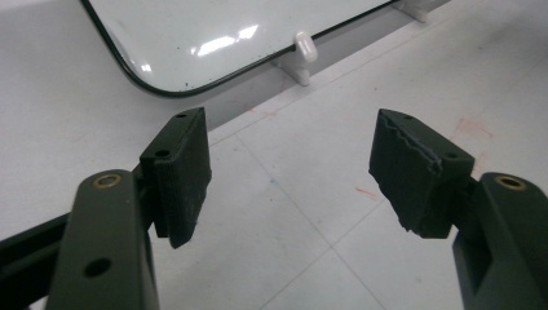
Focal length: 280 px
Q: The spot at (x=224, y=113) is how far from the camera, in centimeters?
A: approximately 20 centimeters
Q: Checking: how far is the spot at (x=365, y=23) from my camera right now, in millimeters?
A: approximately 275 millimeters
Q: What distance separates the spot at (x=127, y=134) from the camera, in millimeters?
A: approximately 179 millimeters
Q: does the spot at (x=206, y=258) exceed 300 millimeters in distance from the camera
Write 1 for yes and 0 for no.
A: 0
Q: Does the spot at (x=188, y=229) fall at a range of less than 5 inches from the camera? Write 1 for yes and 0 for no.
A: 1
